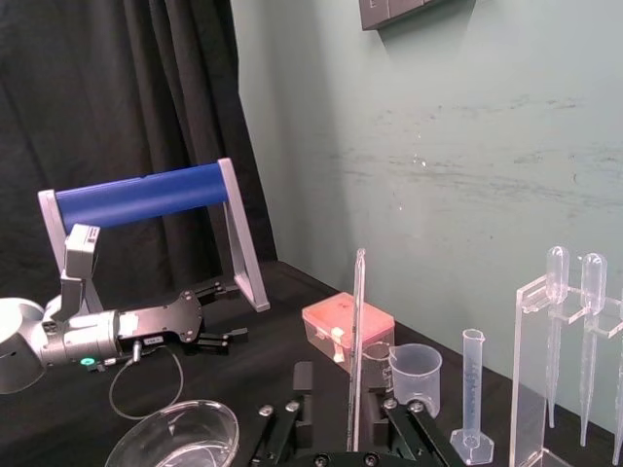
Q: please estimate depth for the point at (572, 163)
Use inches.
A: 22.5
Q: please estimate depth for the point at (186, 254)
Use inches.
A: 45.6
Q: please estimate depth for the point at (462, 269)
Use inches.
A: 32.1
Q: please estimate depth for the point at (435, 376)
Use inches.
A: 15.5
